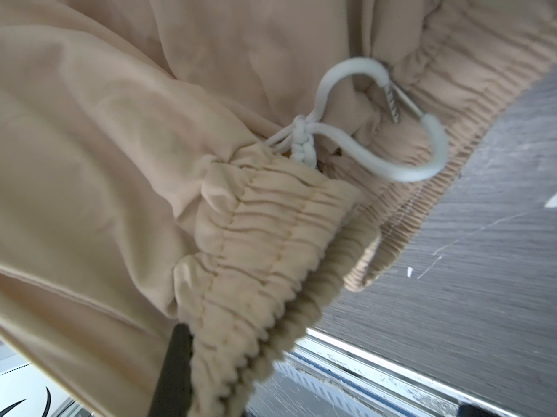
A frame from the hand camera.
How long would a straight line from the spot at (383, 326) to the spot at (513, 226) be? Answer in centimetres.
12.1 centimetres
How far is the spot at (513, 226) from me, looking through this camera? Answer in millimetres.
151 millimetres
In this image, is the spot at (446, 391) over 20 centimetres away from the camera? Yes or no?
yes
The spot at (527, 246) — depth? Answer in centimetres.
15.3 centimetres
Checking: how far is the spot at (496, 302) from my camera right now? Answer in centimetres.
17.8 centimetres
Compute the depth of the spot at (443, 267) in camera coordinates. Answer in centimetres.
18.2 centimetres
